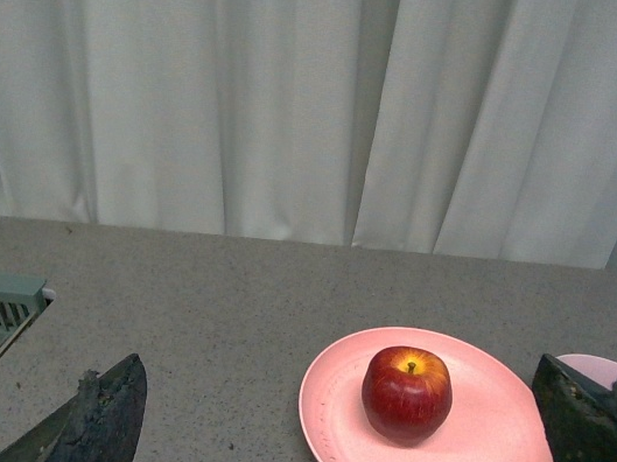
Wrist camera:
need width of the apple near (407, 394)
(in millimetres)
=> approximately 74 millimetres
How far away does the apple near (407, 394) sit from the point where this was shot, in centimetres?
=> approximately 37.5 centimetres
